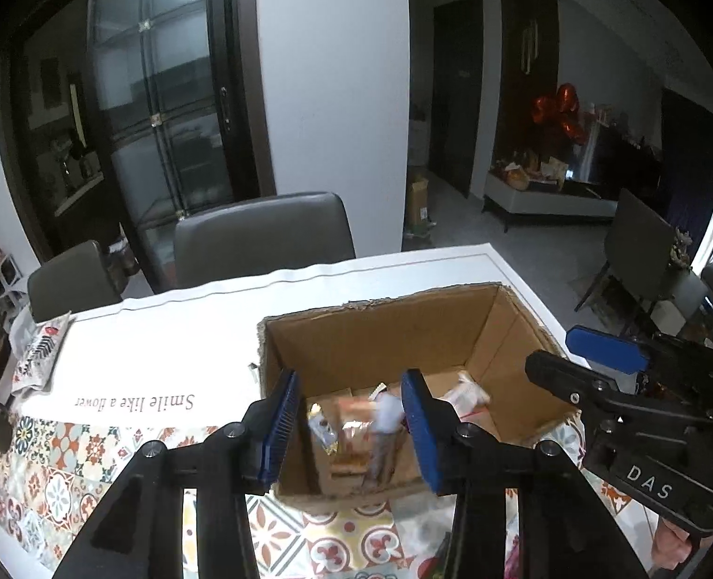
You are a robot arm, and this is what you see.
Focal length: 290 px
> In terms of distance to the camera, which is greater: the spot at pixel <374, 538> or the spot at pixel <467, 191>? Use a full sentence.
Of the two, the spot at pixel <374, 538> and the spot at pixel <467, 191>, the farther is the spot at pixel <467, 191>.
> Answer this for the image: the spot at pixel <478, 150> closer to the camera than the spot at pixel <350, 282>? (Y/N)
N.
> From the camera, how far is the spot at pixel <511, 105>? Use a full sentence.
The camera's distance to the spot at pixel <511, 105> comes out to 173.4 cm.
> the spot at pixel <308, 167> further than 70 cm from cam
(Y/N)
Y.
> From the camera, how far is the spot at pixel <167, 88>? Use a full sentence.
The estimated depth of the spot at pixel <167, 88> from the camera is 80.9 cm.
